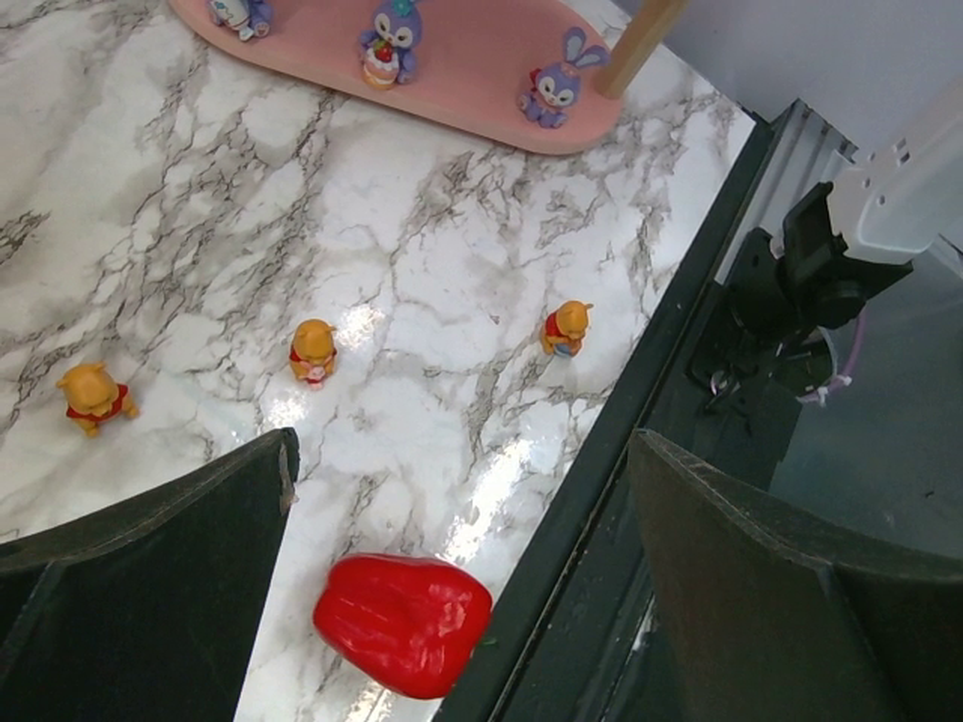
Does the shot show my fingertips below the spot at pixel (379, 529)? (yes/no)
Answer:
No.
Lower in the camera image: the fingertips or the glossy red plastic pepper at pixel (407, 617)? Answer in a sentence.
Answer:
The glossy red plastic pepper at pixel (407, 617) is lower in the camera image.
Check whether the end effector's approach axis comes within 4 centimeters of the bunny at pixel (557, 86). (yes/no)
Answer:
no
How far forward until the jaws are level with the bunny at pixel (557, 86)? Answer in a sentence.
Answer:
Moving straight along its axis, the tool tip reaches the level of the bunny at pixel (557, 86) after 38.2 centimeters.
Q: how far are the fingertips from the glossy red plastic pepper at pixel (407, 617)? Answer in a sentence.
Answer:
The gap from the gripper tips to the glossy red plastic pepper at pixel (407, 617) is around 19.6 centimeters.
